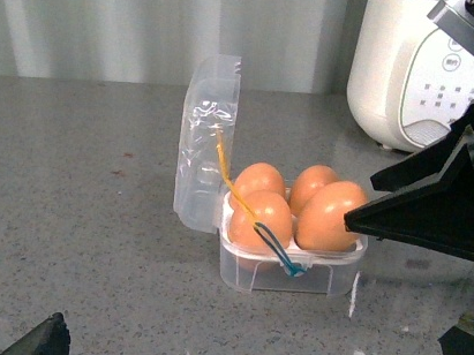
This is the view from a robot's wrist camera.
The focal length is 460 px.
- left or right from the gripper to the top egg @ (x=260, y=175): right
- jaw tips to the top egg @ (x=260, y=175) forward along the gripper's pointing direction: 227 millimeters
- the box @ (x=201, y=206) left-right relation to gripper: left
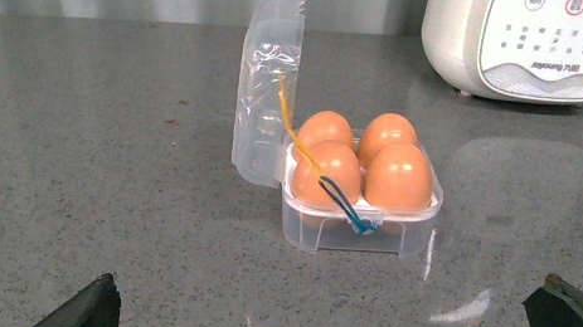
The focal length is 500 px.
- left or right from the gripper to the box @ (x=263, y=161): left
- jaw tips to the box @ (x=263, y=161) forward along the gripper's pointing direction: 186 millimeters
- the top egg @ (x=328, y=126) left-right relation to gripper: right
